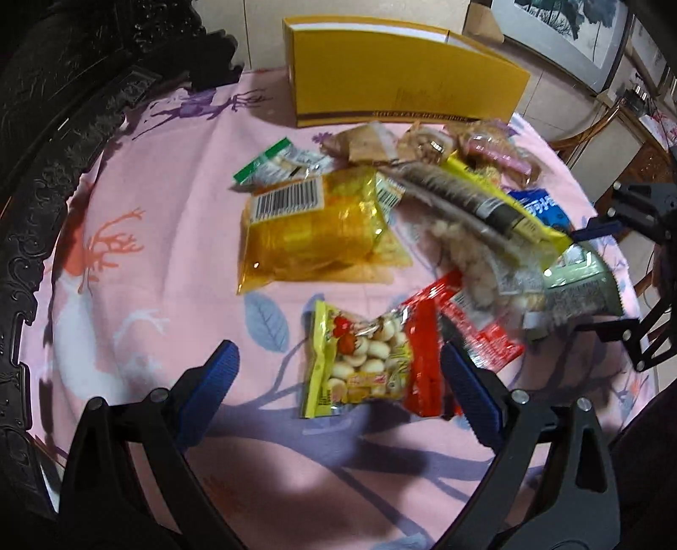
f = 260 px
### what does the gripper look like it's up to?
picking up a snack packet

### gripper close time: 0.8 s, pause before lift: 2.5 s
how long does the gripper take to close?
the gripper takes 0.8 s to close.

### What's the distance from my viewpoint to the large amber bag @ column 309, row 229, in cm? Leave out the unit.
15.3

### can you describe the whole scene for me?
a black two-jawed gripper is reaching over a pink cloth with a pile of packaged snacks on it. a yellow box sits behind the snacks, and there's a dark carved piece of furniture along the left side. a framed picture and a tiled surface show in the background.

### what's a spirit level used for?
it's used to check whether a surface is perfectly horizontal or vertical.

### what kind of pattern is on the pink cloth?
branches, leaves and coral-like shapes

